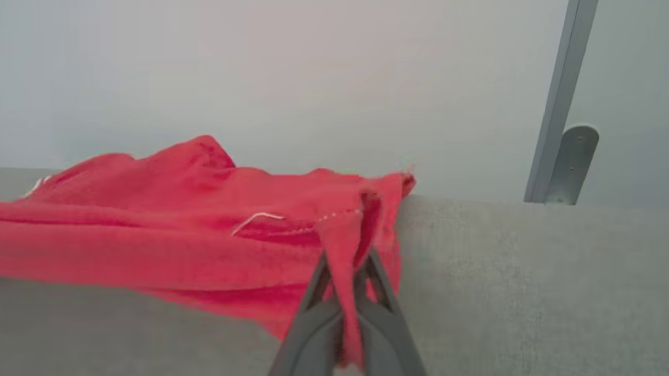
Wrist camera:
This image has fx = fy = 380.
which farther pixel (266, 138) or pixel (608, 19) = pixel (266, 138)
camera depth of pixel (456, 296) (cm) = 23.3
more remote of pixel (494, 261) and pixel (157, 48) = pixel (157, 48)
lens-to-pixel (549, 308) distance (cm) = 21.9
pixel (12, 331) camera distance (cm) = 26.8
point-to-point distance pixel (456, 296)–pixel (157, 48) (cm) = 49.4
